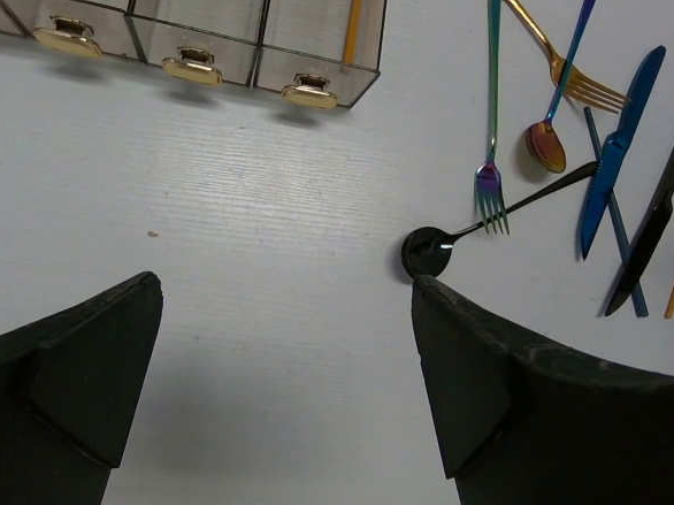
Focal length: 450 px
### how far is the gold utensil seen at column 581, row 88 off the gripper centerline, left or right?
A: right: 25 centimeters
B: left: 25 centimeters
A

### How far do I need to slide sideways to line up with the dark blue-grey chopstick?
A: left: 29 centimeters
B: right: 29 centimeters
B

### Advance the TCP 7 centimeters along its approach direction: would it remain short of the dark blue-grey chopstick?
A: Yes
B: No
A

### How far ahead of the fingertips is the gold utensil seen at column 581, row 88, measured along the gripper's pointing direction?
A: 27 centimeters
B: 51 centimeters
A

